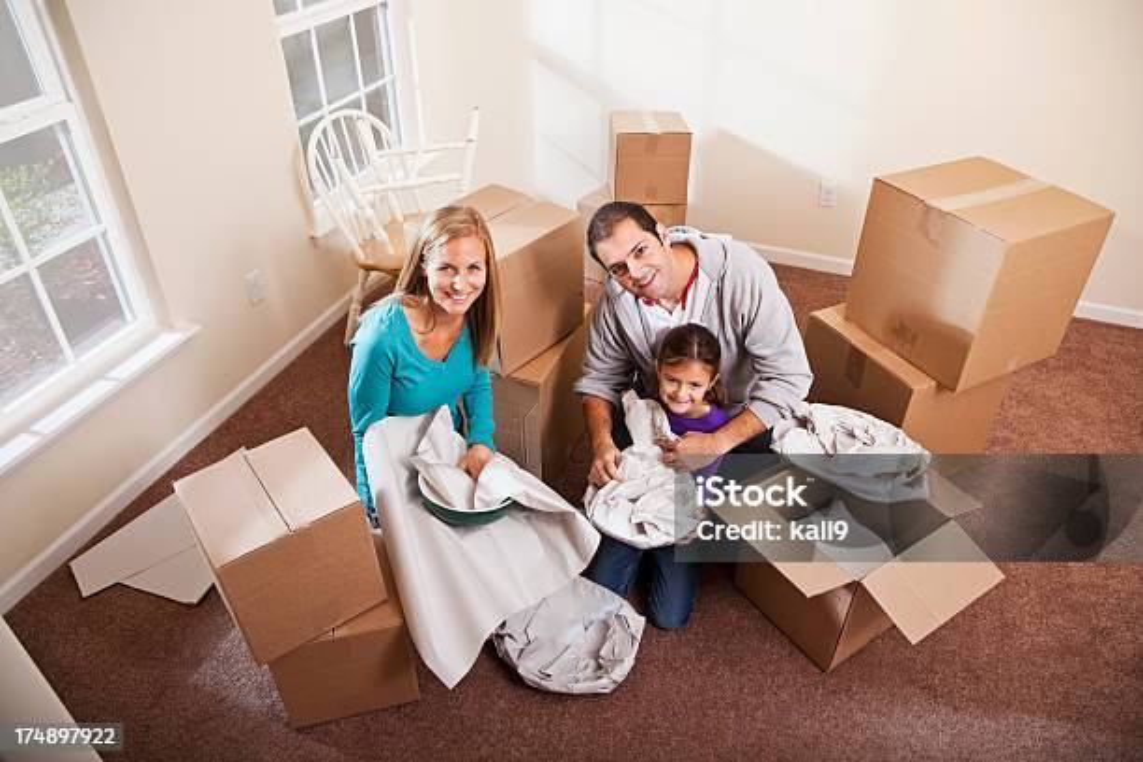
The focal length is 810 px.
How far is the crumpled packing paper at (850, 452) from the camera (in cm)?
192.3
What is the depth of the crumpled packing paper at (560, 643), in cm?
189.6
